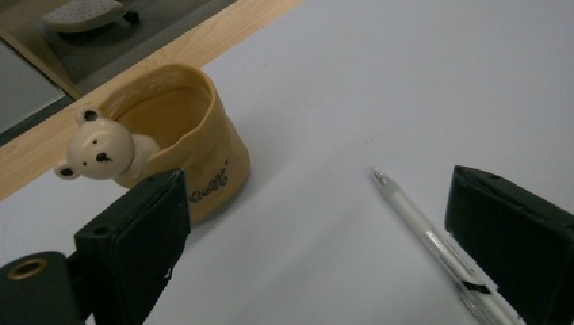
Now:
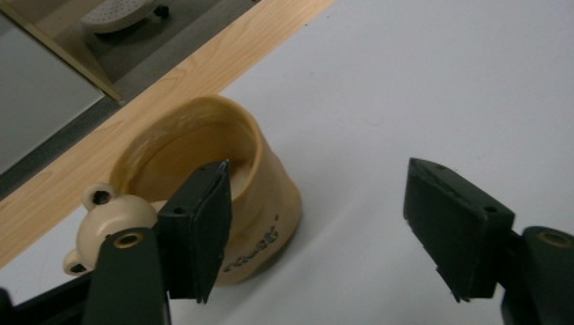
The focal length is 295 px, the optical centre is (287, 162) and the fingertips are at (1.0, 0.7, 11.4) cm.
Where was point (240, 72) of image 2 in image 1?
[205, 64]
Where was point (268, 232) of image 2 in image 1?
[219, 173]
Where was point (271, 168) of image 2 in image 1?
[222, 119]
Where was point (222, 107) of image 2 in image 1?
[188, 73]
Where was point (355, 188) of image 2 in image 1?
[294, 151]
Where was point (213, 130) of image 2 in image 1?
[178, 96]
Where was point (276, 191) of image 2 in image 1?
[226, 138]
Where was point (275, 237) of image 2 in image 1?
[225, 181]
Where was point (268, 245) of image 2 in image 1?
[219, 187]
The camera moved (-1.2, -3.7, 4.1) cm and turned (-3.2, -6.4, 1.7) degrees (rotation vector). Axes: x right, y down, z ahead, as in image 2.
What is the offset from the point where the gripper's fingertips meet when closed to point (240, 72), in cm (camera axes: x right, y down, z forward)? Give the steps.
In image 1: (205, 64)
Lens distortion: small
Corrected for the turn = (205, 64) rotated by (3.2, 6.4, -1.7) degrees = (235, 50)
Parallax in y = 50 - 72 = -22 px
Pixels from centre = 50 - 162 = -112 px
Depth = (focal length * move down - pixels from centre * move ahead) / parallax = (295 * (-3.7) - (-112) * 4.1) / (-22) = (-1091.5 - (-459.2)) / (-22) = -632.3 / (-22) = 28.7 cm
Right of the camera = (x - centre x) * depth / focal length = (240 - 287) * 28.7 / 295 = -4.6 cm
Down from the camera = (y - centre y) * depth / focal length = (72 - 162) * 28.7 / 295 = -8.8 cm
From the fingertips = (right, down, depth) - fingertips = (-4.6, -8.8, 28.7) - (1.0, 0.7, 11.4) = (-5.6, -9.5, 17.3) cm
Between the fingers? no
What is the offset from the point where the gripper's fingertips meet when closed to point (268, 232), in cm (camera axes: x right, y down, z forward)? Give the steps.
In image 1: (219, 173)
Lens distortion: small
Corrected for the turn = (219, 173) rotated by (3.2, 6.4, -1.7) degrees = (253, 158)
Parallax in y = 158 - 232 = -74 px
Pixels from centre = 158 - 162 = -4 px
Depth = (focal length * move down - pixels from centre * move ahead) / parallax = (295 * (-3.7) - (-4) * 4.1) / (-74) = (-1091.5 - (-16.4)) / (-74) = -1075.1 / (-74) = 14.5 cm
Right of the camera = (x - centre x) * depth / focal length = (268 - 287) * 14.5 / 295 = -0.9 cm
Down from the camera = (y - centre y) * depth / focal length = (232 - 162) * 14.5 / 295 = 3.4 cm
From the fingertips = (right, down, depth) - fingertips = (-0.9, 3.4, 14.5) - (1.0, 0.7, 11.4) = (-1.9, 2.7, 3.1) cm
Between the fingers? no
